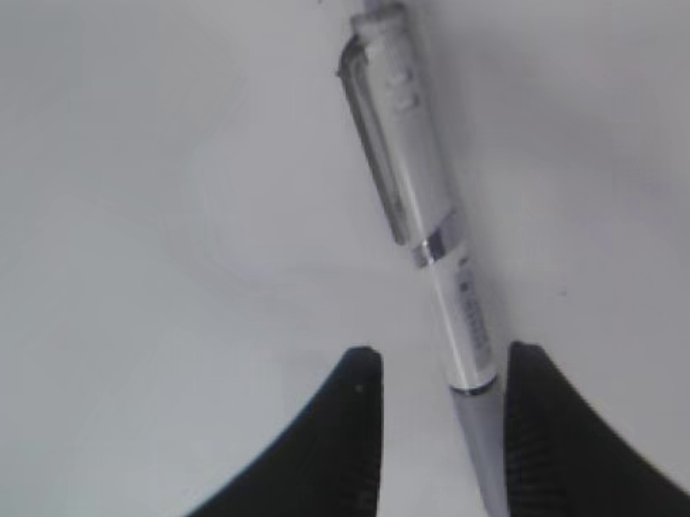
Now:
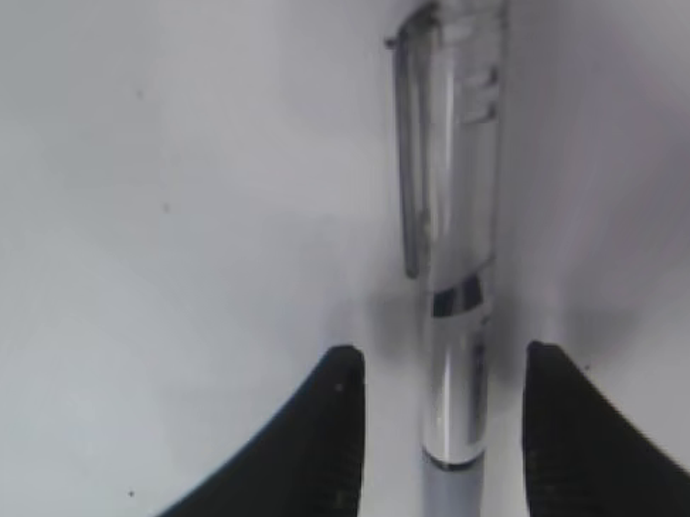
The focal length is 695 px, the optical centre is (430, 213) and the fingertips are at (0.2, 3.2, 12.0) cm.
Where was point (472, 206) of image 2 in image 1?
[423, 171]
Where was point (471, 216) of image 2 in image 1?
[425, 180]
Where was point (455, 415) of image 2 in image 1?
[461, 347]
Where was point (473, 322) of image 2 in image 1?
[452, 265]
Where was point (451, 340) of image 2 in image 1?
[438, 284]
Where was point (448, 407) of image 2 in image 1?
[453, 341]
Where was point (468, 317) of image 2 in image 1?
[446, 262]
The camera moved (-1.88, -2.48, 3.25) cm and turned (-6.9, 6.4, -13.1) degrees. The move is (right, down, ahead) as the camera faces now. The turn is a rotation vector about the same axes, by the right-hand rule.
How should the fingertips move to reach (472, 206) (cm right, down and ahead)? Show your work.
In image 1: (423, 171)
Lens distortion: small
With the camera's turn undone = (423, 171) rotated by (6.9, -6.4, 13.1) degrees = (364, 77)
Disparity in y = 77 − 206 = -129 px
Pixels from centre = 77 − 213 = -136 px
Depth = (focal length × move down − pixels from centre × move ahead) ÷ disparity = (695 × (-2.48) − (-136) × 3.25) ÷ (-129) = (-1723.6 − (-442)) ÷ (-129) = -1281.6 ÷ (-129) = 9.9 cm
Right of the camera = (x − centre x) × depth ÷ focal length = (472 − 430) × 9.9 ÷ 695 = 0.6 cm
Down from the camera = (y − centre y) × depth ÷ focal length = (206 − 213) × 9.9 ÷ 695 = -0.1 cm
Offset = (right, down, depth) − fingertips = (0.6, -0.1, 9.9) − (0.2, 3.2, 12.0) = (0.4, -3.3, -2.1) cm
Is that point where the fingertips would close? no
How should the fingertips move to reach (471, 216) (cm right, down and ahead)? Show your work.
In image 1: (425, 180)
Lens distortion: small
With the camera's turn undone = (425, 180) rotated by (6.9, -6.4, 13.1) degrees = (364, 86)
Disparity in y = 86 − 216 = -130 px
Pixels from centre = 86 − 213 = -127 px
Depth = (focal length × move down − pixels from centre × move ahead) ÷ disparity = (695 × (-2.48) − (-127) × 3.25) ÷ (-130) = (-1723.6 − (-412.75)) ÷ (-130) = -1310.85 ÷ (-130) = 10.1 cm
Right of the camera = (x − centre x) × depth ÷ focal length = (471 − 430) × 10.1 ÷ 695 = 0.6 cm
Down from the camera = (y − centre y) × depth ÷ focal length = (216 − 213) × 10.1 ÷ 695 = 0.0 cm
Offset = (right, down, depth) − fingertips = (0.6, 0.0, 10.1) − (0.2, 3.2, 12.0) = (0.4, -3.2, -1.9) cm
Is that point where the fingertips would close? no
